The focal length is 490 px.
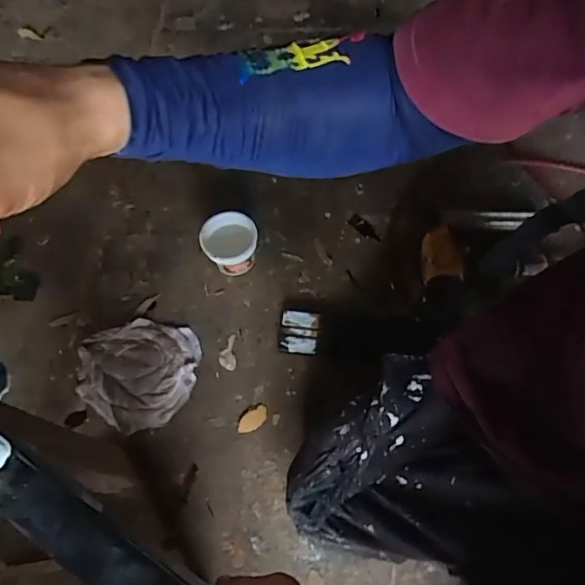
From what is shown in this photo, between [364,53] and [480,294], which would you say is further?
[480,294]

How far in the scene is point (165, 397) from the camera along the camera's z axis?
0.778m

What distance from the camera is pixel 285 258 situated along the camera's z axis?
879 millimetres

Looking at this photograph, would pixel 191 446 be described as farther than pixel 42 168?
Yes

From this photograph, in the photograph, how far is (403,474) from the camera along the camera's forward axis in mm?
512

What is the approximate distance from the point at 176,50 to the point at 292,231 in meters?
0.579

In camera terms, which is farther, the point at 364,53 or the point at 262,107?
the point at 364,53

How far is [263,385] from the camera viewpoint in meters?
0.786

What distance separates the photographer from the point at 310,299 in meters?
0.839

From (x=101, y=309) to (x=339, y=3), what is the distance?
0.884 m

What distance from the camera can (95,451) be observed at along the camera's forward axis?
579 millimetres

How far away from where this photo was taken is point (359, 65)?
32.6cm

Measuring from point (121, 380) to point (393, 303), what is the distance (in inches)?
18.09

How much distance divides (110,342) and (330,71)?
0.633 meters

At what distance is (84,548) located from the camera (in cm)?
26.9

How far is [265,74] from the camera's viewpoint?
0.295 metres

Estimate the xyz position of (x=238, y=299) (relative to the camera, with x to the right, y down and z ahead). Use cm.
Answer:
(-9.3, 1.3, 85.0)

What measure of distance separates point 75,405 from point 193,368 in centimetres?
19.5

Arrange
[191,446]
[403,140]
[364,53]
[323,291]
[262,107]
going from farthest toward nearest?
[323,291] → [191,446] → [403,140] → [364,53] → [262,107]

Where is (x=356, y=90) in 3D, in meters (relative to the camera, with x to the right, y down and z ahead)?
(0.044, -0.138, 0.338)

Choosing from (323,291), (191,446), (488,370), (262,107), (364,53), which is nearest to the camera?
(262,107)

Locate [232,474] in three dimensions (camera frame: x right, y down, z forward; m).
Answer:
(-0.088, 0.268, 0.732)

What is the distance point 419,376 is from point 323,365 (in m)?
0.261
